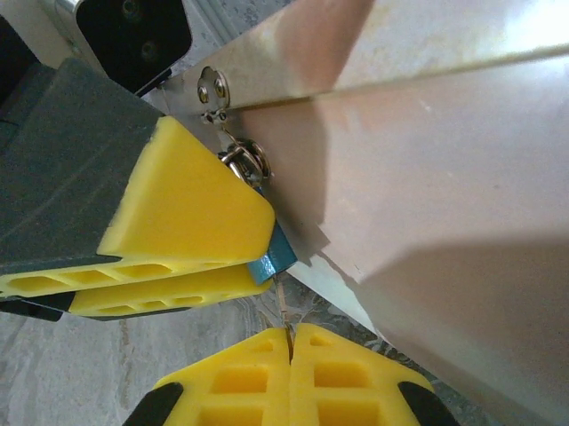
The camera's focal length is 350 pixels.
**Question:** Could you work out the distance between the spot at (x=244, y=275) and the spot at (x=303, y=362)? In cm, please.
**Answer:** 4.5

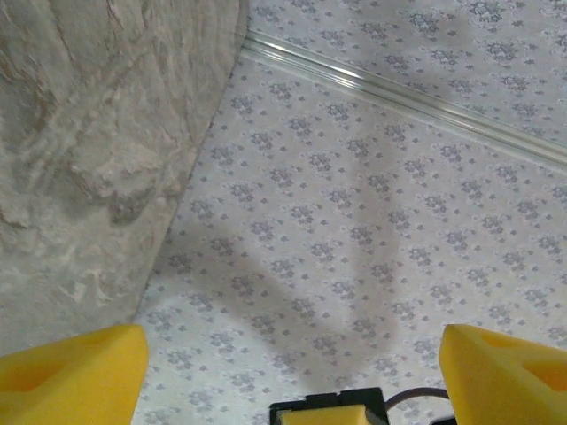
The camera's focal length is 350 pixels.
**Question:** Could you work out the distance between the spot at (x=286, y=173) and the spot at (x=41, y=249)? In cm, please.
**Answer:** 48.7

